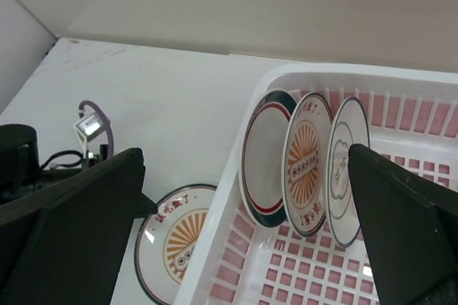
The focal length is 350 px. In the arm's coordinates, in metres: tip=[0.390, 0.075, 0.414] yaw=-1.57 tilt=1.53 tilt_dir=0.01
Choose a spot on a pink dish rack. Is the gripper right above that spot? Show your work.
Pink dish rack: pixel (390, 78)
Going straight down, the gripper lands at: (316, 299)
Error right in the image ≈ 0.125 m
Error up in the image ≈ 0.219 m
Image right, in the arm's axes = (cos(yaw), sin(yaw)) = (cos(-1.57), sin(-1.57)) = (0.001, -1.000)
Image up, in the arm's axes = (-sin(yaw), cos(yaw)) = (1.000, 0.001)
Move = error right × image right + error up × image up = 0.125 × (0.001, -1.000) + 0.219 × (1.000, 0.001) = (0.219, -0.125) m
Target = tip + move = (0.390, 0.075) + (0.219, -0.125) = (0.609, -0.050) m
Length of the move = √(0.219² + (-0.125)²) = 0.252 m
Lined up (within 0.02 m)? 0.252 ≥ 0.02, so no
